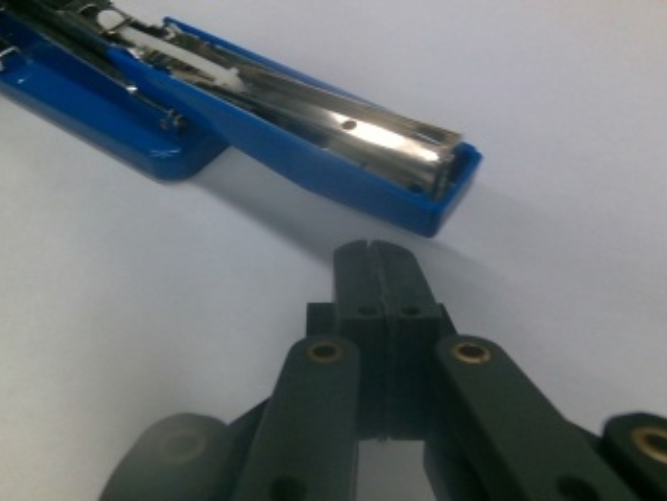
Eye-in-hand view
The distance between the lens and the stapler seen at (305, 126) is 11.6 cm.
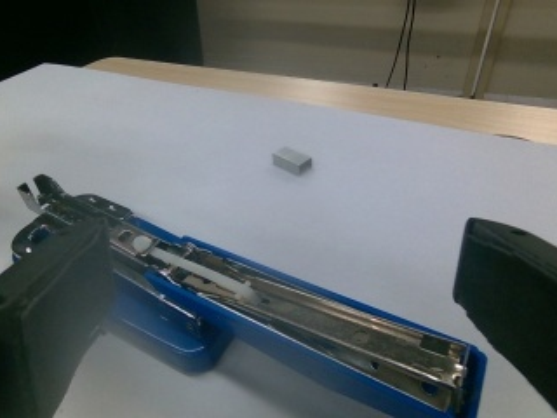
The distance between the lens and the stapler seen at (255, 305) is 12.8 cm.
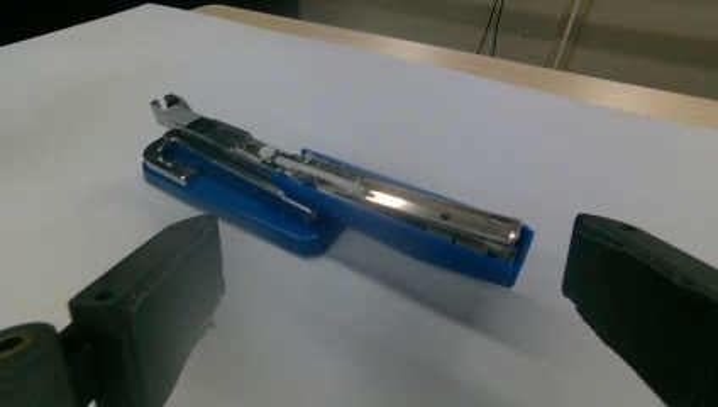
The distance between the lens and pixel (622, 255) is 7.4 cm.
